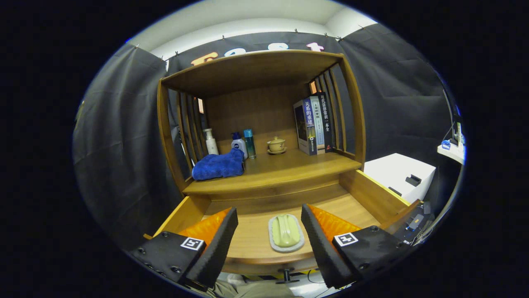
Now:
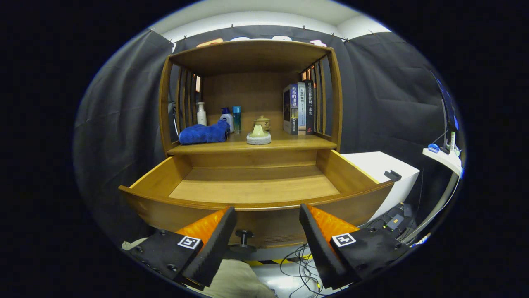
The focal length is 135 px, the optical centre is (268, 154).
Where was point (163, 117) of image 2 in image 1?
[169, 152]
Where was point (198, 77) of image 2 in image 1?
[200, 99]
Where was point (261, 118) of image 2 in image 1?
[275, 140]
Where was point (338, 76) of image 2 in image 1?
[355, 88]
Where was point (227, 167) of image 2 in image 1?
[249, 198]
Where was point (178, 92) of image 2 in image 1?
[181, 121]
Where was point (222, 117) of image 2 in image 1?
[233, 143]
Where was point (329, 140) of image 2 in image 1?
[352, 159]
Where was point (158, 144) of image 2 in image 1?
[168, 172]
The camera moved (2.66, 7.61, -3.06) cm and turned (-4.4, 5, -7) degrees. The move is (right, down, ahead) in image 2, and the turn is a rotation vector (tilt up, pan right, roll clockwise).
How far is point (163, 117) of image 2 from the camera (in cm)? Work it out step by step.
Same point in image 1: (169, 152)
Lens distortion: too large to triangulate
Depth ≈ 32.0 cm
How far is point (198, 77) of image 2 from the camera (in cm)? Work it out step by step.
Same point in image 1: (200, 99)
Lens distortion: too large to triangulate
Depth ≈ 54.3 cm
